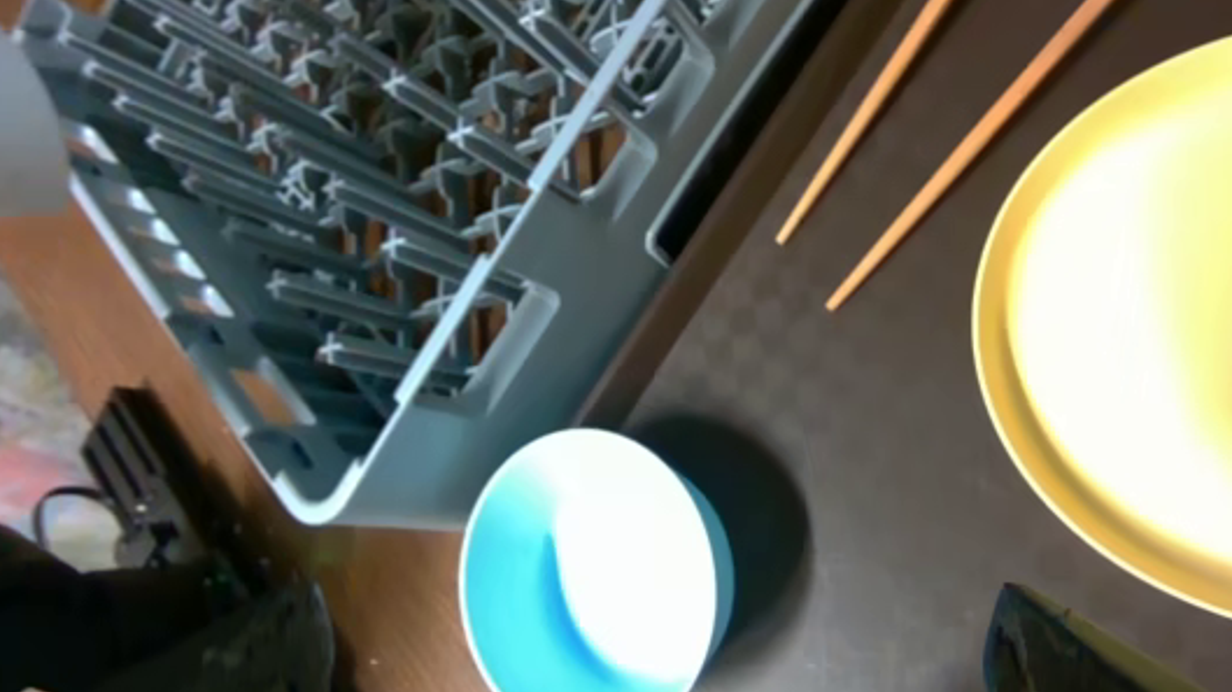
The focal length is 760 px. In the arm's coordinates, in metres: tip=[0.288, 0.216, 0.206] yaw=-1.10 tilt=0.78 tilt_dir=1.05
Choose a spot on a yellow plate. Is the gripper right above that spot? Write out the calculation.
Yellow plate: at (1191, 280)
Going straight down, the gripper lands at: (923, 566)
Gap right in the picture ~ 0.092 m
Gap up in the picture ~ 0.095 m
Picture right, in the arm's axes = (cos(yaw), sin(yaw)) = (cos(-1.10), sin(-1.10)) = (0.454, -0.891)
Picture up, in the arm's axes = (-sin(yaw), cos(yaw)) = (0.891, 0.454)
Move = gap right * picture right + gap up * picture up = 0.092 * (0.454, -0.891) + 0.095 * (0.891, 0.454) = (0.126, -0.039) m
Target = tip + move = (0.288, 0.216) + (0.126, -0.039) = (0.414, 0.177) m
Length of the move = sqrt(0.126**2 + (-0.039)**2) = 0.132 m
Lined up (within 0.02 m)? 0.132 >= 0.02, so no
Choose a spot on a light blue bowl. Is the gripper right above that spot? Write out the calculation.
Light blue bowl: at (595, 574)
Going straight down, the gripper lands at: (923, 566)
Gap right in the picture ~ -0.140 m
Gap up in the picture ~ -0.007 m
Picture right, in the arm's axes = (cos(yaw), sin(yaw)) = (cos(-1.10), sin(-1.10)) = (0.454, -0.891)
Picture up, in the arm's axes = (-sin(yaw), cos(yaw)) = (0.891, 0.454)
Move = gap right * picture right + gap up * picture up = -0.140 * (0.454, -0.891) + (-0.007) * (0.891, 0.454) = (-0.070, 0.122) m
Target = tip + move = (0.288, 0.216) + (-0.070, 0.122) = (0.218, 0.338) m
Length of the move = sqrt((-0.070)**2 + 0.122**2) = 0.141 m
Lined up (within 0.02 m)? 0.141 >= 0.02, so no
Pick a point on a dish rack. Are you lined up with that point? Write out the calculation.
Dish rack: at (392, 138)
Going straight down, the gripper lands at: (923, 566)
Gap right in the picture ~ -0.267 m
Gap up in the picture ~ 0.227 m
Picture right, in the arm's axes = (cos(yaw), sin(yaw)) = (cos(-1.10), sin(-1.10)) = (0.454, -0.891)
Picture up, in the arm's axes = (-sin(yaw), cos(yaw)) = (0.891, 0.454)
Move = gap right * picture right + gap up * picture up = -0.267 * (0.454, -0.891) + 0.227 * (0.891, 0.454) = (0.081, 0.341) m
Target = tip + move = (0.288, 0.216) + (0.081, 0.341) = (0.369, 0.557) m
Length of the move = sqrt(0.081**2 + 0.341**2) = 0.350 m
Lined up (within 0.02 m)? 0.350 >= 0.02, so no
